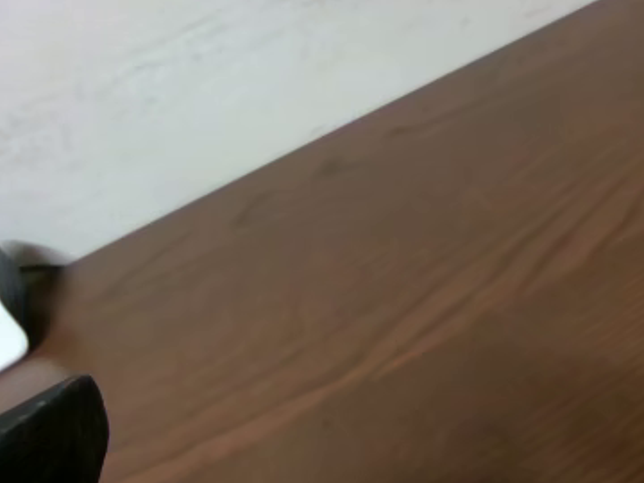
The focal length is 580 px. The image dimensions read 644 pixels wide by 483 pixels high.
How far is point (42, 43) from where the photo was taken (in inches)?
20.63

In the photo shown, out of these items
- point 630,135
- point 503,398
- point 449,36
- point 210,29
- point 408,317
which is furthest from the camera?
point 449,36

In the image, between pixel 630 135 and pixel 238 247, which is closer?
pixel 630 135

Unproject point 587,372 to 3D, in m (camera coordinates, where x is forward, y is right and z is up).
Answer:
(0.264, 0.125, -0.062)

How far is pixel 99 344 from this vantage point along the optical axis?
47.3 centimetres

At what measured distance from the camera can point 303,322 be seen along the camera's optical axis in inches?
15.18

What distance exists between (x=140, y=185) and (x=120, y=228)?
0.051 m

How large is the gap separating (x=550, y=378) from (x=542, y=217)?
0.129 metres

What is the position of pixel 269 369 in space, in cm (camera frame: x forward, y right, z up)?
(36.6, -3.1, -7.8)

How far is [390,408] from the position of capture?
0.300 m

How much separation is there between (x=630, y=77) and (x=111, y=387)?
1.526 feet

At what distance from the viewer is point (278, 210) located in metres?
0.524

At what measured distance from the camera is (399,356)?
0.325m

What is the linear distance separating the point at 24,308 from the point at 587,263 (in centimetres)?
48.4

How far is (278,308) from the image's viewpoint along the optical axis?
41.1 centimetres

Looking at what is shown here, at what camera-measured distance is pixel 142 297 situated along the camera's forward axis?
50.3 centimetres

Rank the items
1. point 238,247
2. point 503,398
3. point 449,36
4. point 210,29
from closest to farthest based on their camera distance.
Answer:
point 503,398 → point 238,247 → point 210,29 → point 449,36

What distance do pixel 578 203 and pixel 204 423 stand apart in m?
0.267

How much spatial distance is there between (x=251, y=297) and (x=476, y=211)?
174 millimetres

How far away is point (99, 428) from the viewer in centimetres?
10.0

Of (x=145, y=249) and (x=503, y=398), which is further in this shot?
(x=145, y=249)

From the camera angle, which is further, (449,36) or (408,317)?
(449,36)

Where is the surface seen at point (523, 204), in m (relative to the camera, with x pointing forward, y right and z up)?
(0.383, 0.138, 0.025)
